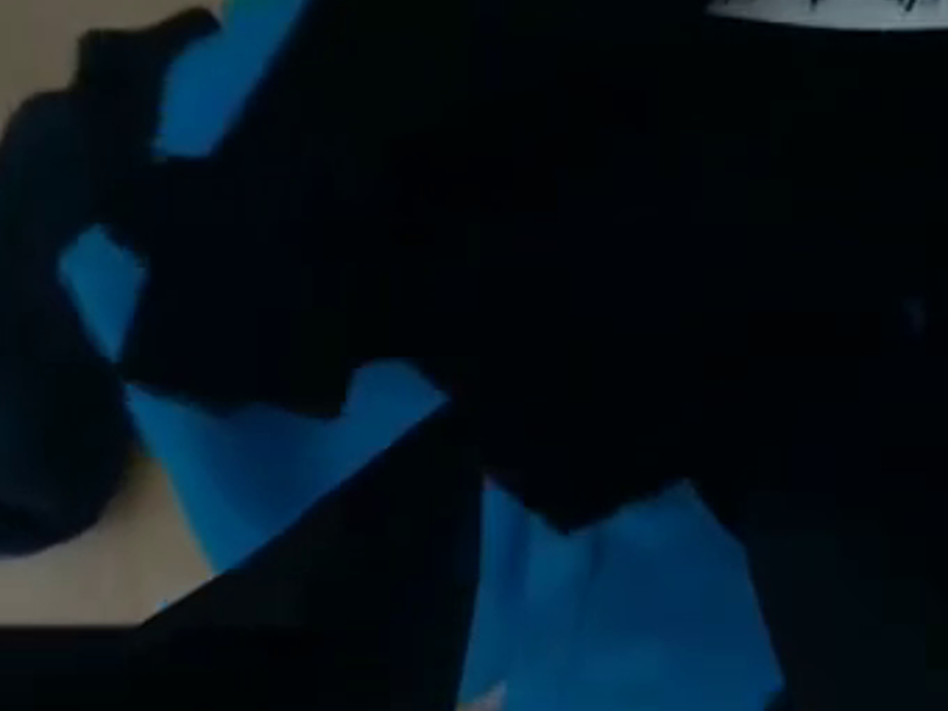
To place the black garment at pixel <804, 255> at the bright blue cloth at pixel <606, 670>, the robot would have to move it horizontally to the left in the image.
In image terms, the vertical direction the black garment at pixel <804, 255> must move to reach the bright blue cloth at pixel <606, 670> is down.
